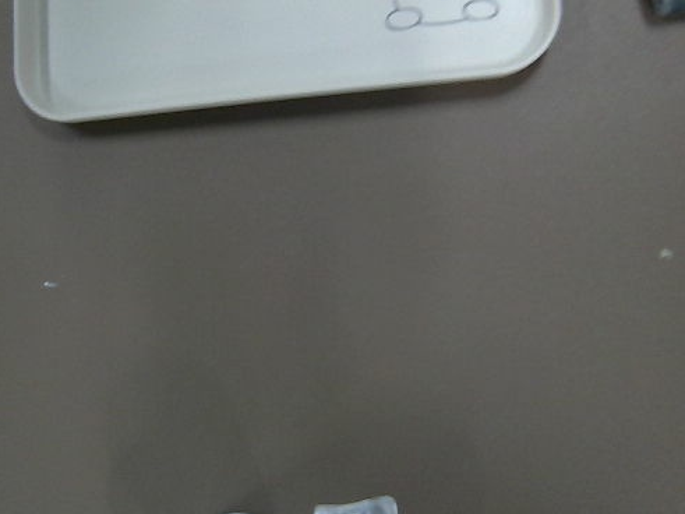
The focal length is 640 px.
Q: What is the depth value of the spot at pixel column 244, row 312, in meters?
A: It's 0.352 meters away.
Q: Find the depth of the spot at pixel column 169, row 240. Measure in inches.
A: It's 14.2 inches away.
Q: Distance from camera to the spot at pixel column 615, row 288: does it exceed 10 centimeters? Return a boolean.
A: true
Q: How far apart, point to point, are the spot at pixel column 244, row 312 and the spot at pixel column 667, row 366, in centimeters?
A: They're about 21.6 centimeters apart.
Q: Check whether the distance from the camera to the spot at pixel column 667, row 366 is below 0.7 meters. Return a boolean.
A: true
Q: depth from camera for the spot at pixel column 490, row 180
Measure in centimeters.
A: 34.4 centimeters.
